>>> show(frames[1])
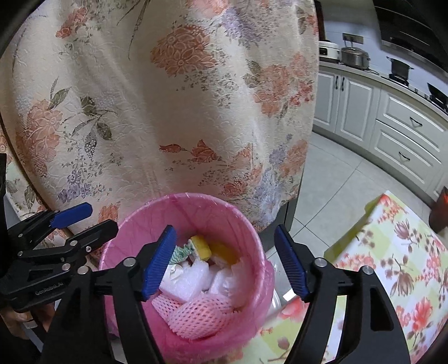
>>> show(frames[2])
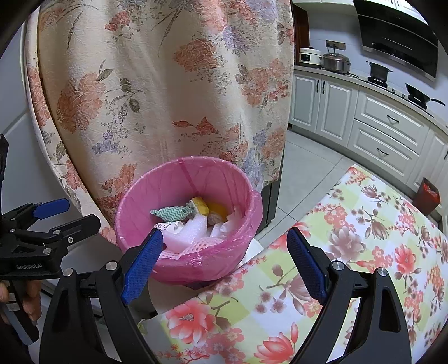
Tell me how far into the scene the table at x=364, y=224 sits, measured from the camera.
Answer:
26.2 cm
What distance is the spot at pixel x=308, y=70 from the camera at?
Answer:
126.8 cm
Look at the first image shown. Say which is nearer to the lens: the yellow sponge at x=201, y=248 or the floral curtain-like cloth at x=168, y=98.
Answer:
The floral curtain-like cloth
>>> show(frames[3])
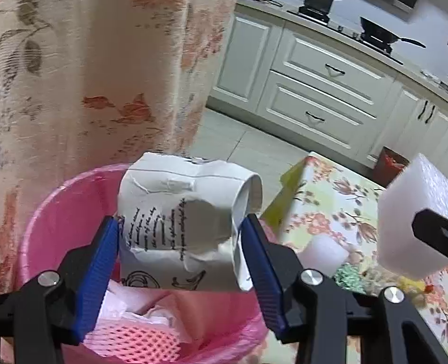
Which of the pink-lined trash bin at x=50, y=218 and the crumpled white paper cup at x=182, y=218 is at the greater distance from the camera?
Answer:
The pink-lined trash bin
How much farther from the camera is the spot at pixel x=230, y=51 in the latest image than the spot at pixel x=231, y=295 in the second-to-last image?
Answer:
147.8 cm
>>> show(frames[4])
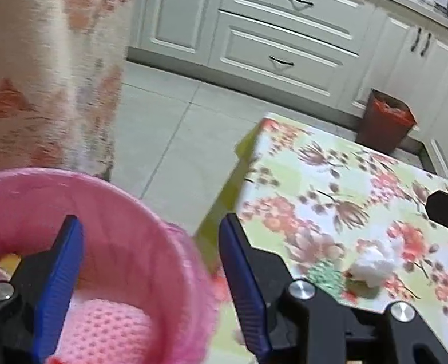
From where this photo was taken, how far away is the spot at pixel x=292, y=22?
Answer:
156.2 cm
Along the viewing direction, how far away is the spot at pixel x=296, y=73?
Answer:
172.6 cm
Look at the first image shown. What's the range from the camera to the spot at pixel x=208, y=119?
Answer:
22.5 cm
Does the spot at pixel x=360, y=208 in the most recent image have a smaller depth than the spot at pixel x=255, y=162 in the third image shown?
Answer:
Yes
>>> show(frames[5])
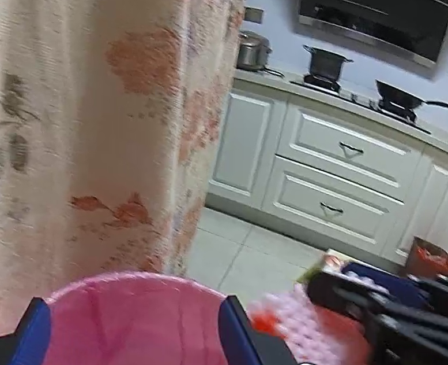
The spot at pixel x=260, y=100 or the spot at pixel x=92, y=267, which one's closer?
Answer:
The spot at pixel x=92, y=267
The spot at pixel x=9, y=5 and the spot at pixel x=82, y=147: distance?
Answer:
15.1 cm
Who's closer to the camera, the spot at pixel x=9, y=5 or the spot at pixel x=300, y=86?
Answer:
The spot at pixel x=9, y=5
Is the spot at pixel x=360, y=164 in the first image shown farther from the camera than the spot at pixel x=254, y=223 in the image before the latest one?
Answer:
Yes
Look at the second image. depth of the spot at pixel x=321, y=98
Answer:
134.0 cm
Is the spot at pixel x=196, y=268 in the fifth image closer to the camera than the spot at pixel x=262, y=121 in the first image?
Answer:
No
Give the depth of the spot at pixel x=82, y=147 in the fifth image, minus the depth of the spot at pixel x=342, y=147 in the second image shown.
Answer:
-111.3 cm
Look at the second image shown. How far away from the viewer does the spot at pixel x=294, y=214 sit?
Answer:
103.6 cm
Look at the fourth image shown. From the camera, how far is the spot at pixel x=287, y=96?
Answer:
183.1 cm
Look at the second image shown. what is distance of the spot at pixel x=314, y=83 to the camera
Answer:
130.3 cm
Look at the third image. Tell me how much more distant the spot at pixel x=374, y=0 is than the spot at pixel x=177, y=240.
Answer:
152.1 cm
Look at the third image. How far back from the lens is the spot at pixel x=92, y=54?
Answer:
24.9 cm
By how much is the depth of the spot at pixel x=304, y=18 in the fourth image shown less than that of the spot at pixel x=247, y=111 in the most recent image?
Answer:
27.3 cm
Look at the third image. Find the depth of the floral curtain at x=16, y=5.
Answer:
13.9 cm
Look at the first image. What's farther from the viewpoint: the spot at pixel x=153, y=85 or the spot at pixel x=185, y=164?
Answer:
The spot at pixel x=185, y=164
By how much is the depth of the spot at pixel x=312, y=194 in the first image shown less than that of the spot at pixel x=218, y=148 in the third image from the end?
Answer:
58.1 cm
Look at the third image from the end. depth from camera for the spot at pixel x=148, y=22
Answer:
26.2 cm
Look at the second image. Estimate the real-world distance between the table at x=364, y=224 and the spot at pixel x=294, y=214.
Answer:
79.9 cm
